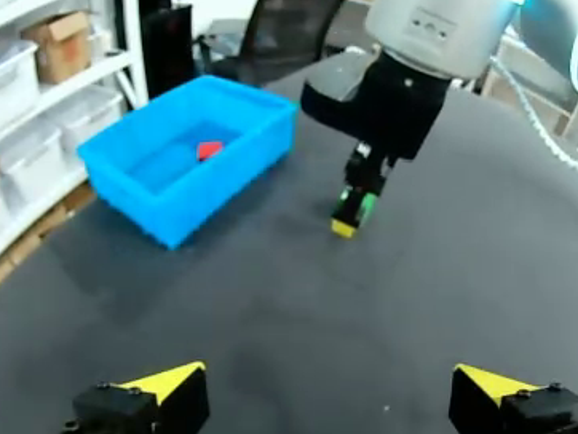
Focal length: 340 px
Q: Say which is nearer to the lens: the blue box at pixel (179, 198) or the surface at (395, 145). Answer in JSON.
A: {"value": "surface at (395, 145)"}
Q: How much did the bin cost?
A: The photo doesn't show what the bin cost, so I can't tell.
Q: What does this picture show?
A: A robot arm reaches down over a dark table next to a blue bin with a small red object in it, with yellow-tipped gripper fingers in the foreground and shelves of containers behind.
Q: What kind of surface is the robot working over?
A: A dark, flat tabletop
